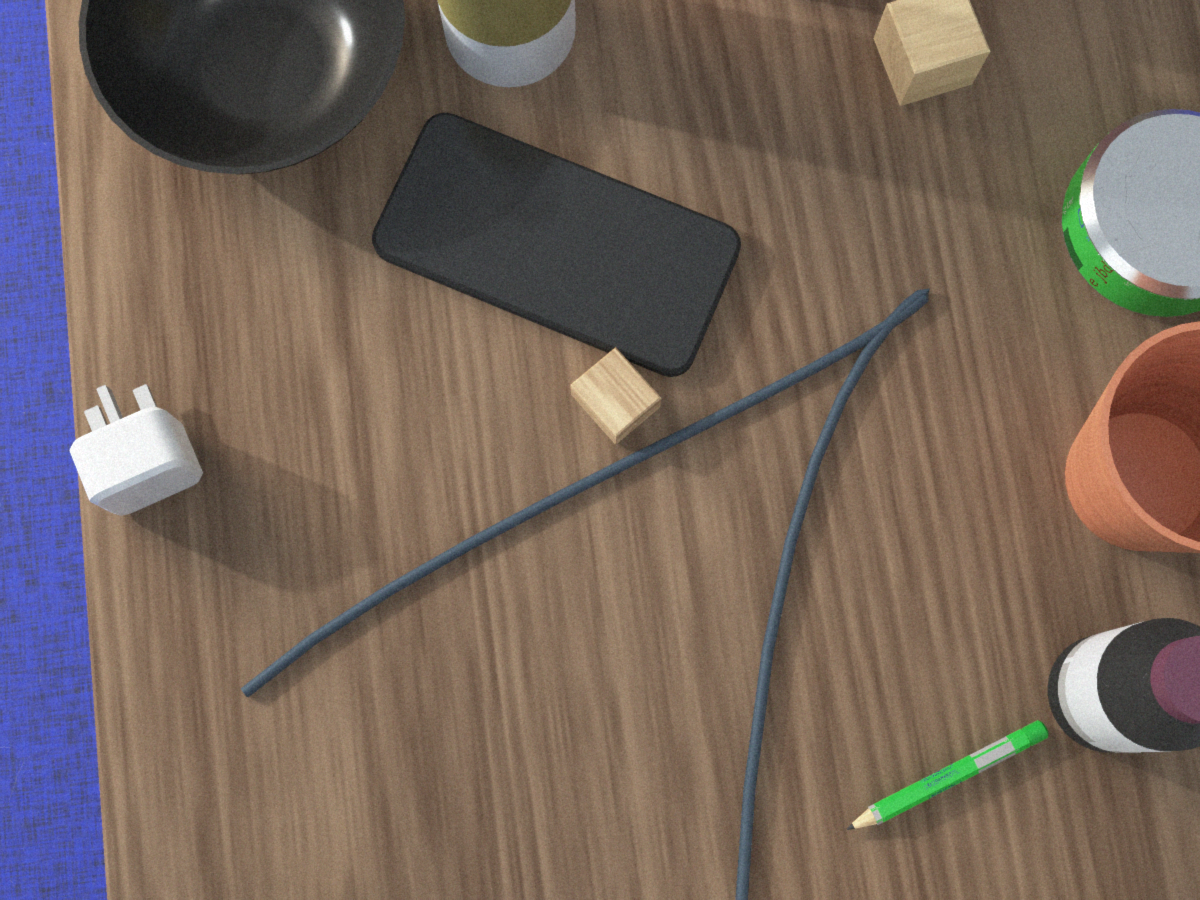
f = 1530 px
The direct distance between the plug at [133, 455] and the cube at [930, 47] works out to 14.8 in.
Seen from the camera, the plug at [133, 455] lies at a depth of 24.2 in.
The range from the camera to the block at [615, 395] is 25.3 in.
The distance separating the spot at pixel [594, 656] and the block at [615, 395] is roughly 4.3 in.
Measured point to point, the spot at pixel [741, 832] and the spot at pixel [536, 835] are 3.3 in apart.
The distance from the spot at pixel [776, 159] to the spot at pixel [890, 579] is 7.6 in.
